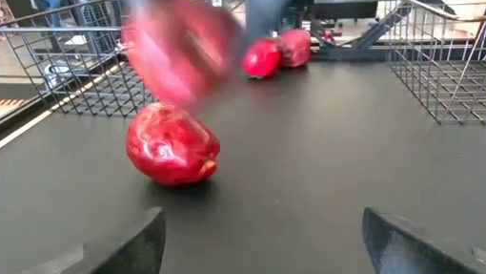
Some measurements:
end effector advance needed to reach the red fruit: 6 inches
